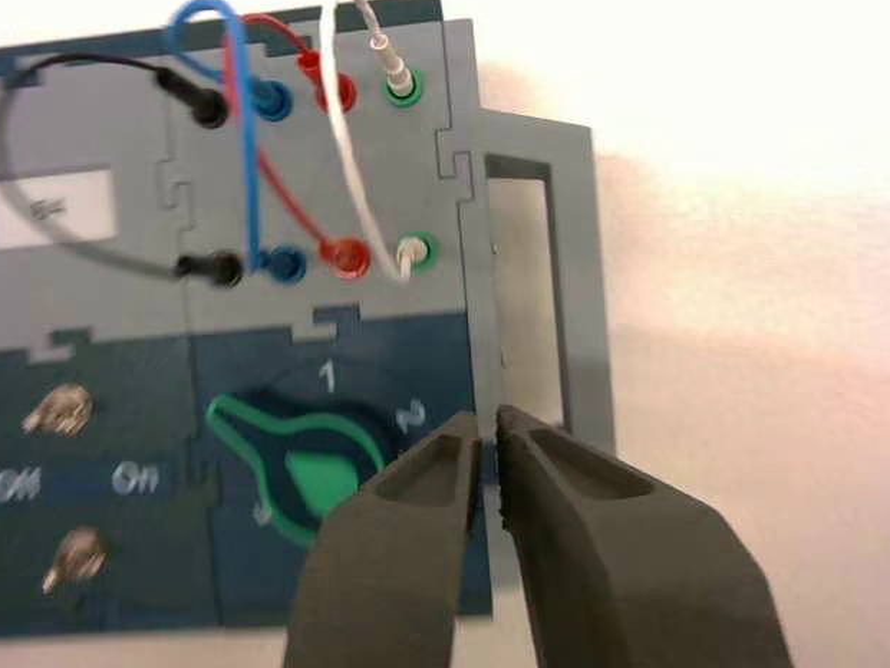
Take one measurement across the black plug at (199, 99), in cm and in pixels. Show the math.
Real span ≈ 2.6 cm
Opposite edges: (165, 67), (223, 121)
Apparent span = √((223 − 165)² + (121 − 67)²) = 79 px
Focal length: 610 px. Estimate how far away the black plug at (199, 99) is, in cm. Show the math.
Depth = focal length × real span / apparent span = 610 × 2.6 / 79 = 20.1 cm
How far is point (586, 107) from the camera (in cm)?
29.3
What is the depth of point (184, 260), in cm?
21.7
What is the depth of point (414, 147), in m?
0.213
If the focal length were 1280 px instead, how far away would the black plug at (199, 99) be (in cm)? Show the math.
Depth = focal length × real span / apparent span = 1280 × 2.6 / 79 = 42.1 cm
